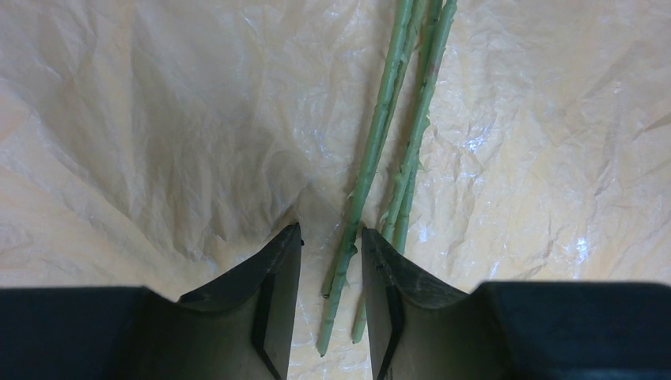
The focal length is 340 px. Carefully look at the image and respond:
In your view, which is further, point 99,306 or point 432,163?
point 432,163

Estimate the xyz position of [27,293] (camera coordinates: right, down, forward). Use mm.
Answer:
(-31, 10, 34)

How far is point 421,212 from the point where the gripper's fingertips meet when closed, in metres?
0.042

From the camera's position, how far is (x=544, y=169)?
0.147 m

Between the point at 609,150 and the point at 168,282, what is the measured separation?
20.2 centimetres

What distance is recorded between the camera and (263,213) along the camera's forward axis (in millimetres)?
141

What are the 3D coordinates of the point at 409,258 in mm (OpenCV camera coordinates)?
(35, 31, 160)

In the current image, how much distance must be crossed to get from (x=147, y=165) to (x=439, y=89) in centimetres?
11.8

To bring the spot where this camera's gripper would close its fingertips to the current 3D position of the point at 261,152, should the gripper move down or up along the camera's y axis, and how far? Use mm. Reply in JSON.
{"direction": "up", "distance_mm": 33}

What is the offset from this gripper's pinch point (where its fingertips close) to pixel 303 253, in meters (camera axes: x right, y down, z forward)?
(-0.011, 0.010, 0.003)

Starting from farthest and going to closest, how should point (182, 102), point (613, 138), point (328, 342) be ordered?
point (328, 342), point (613, 138), point (182, 102)

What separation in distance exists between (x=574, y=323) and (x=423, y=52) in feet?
0.375

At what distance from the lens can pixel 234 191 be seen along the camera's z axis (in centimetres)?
13.7

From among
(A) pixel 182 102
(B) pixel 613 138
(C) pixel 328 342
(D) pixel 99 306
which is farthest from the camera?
(C) pixel 328 342

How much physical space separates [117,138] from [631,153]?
0.212 m

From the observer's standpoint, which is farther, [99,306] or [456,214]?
[456,214]

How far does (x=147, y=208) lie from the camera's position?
140 mm

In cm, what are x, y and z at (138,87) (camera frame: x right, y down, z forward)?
(-7.1, -3.7, 12.3)

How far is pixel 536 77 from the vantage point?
0.439ft

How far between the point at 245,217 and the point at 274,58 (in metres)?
0.063

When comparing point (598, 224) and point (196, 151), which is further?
point (598, 224)

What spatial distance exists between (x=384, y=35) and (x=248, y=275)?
0.095 m

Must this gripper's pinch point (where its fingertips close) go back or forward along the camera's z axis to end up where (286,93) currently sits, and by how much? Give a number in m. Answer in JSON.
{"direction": "back", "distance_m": 0.025}

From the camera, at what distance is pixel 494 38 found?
0.417 feet

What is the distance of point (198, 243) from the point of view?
0.147 meters

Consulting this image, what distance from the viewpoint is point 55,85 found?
121 mm

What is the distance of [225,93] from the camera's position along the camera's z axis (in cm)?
12.1
